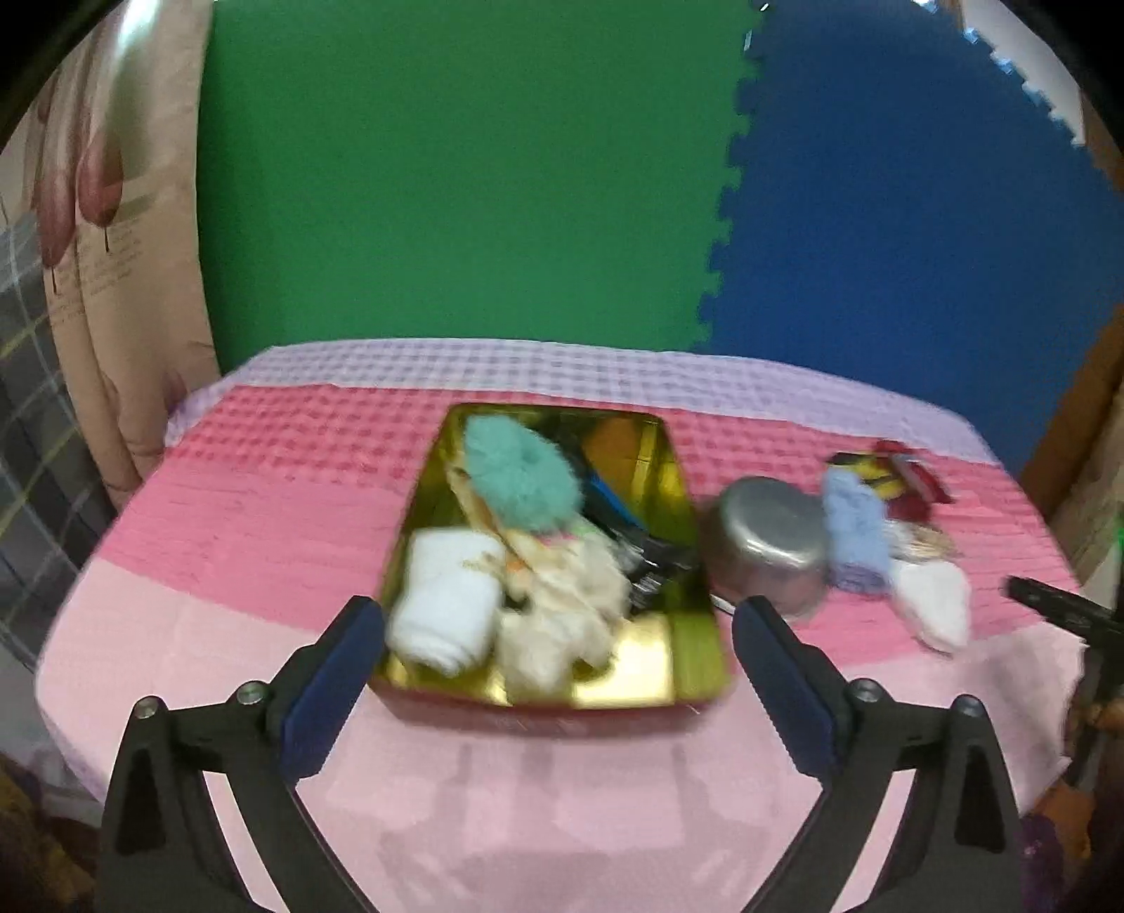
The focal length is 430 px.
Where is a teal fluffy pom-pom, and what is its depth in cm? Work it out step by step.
Pixel: (520, 478)
Edge pixels: (475, 414), (562, 530)
Size in pixels = sqrt((562 - 475)^2 + (530 - 414)^2) = 145 px
Physical size ≈ 9.2 cm
Depth = focal length * physical size / size in pixels = 430 * 9.2 / 145 = 27.3 cm
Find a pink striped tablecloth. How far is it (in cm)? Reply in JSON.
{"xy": [232, 562], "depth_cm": 25.2}
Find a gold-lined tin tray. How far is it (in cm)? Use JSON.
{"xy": [693, 661], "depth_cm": 21.2}
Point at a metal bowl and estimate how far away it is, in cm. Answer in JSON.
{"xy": [769, 541], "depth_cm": 25.1}
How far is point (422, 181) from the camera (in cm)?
41.7
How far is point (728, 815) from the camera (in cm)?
15.8
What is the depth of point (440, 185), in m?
0.422
